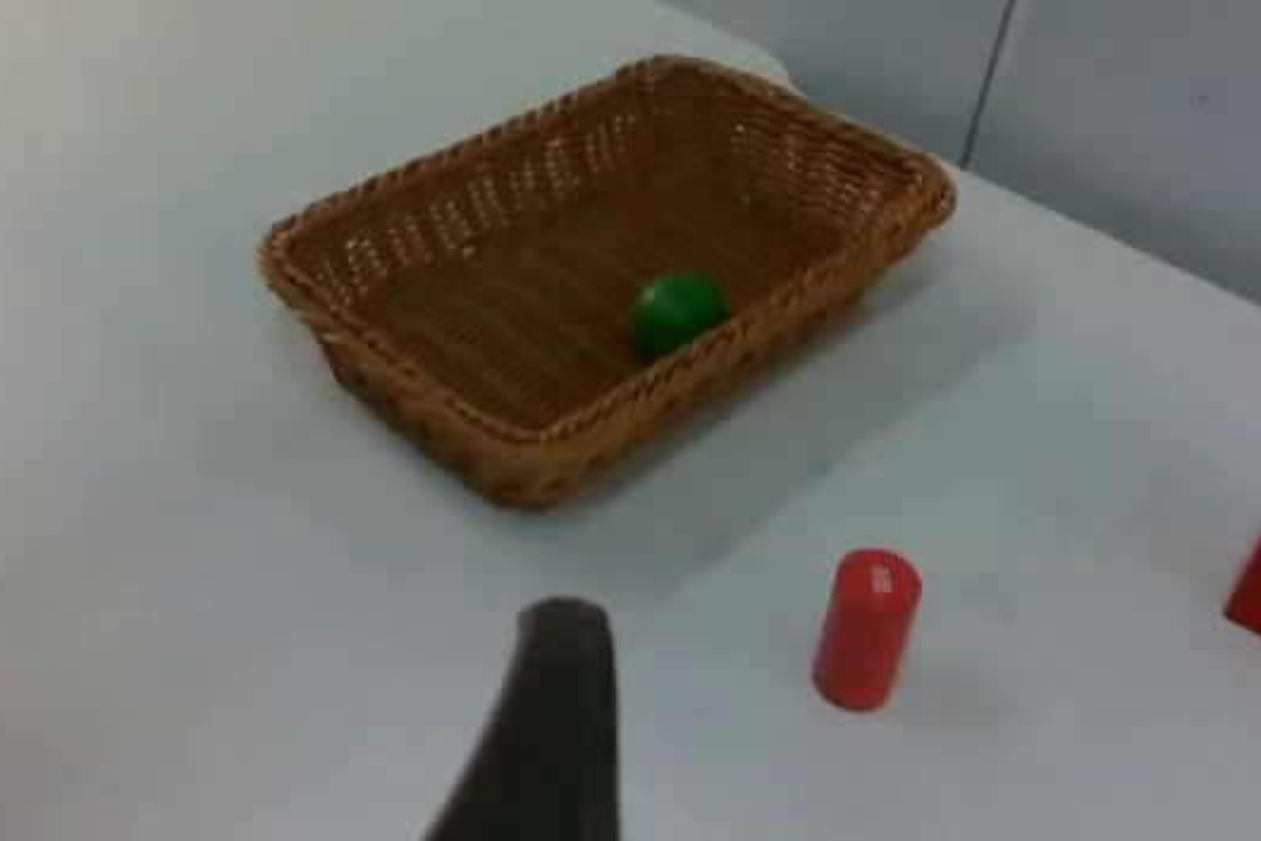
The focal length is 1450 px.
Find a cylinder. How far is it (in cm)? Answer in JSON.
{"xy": [865, 629], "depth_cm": 51.2}
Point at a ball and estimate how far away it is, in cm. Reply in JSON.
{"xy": [679, 314], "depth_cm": 63.8}
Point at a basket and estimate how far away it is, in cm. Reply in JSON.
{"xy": [395, 376], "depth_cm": 58.2}
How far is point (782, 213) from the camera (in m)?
0.76
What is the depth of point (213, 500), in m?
0.61
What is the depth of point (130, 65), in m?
0.88
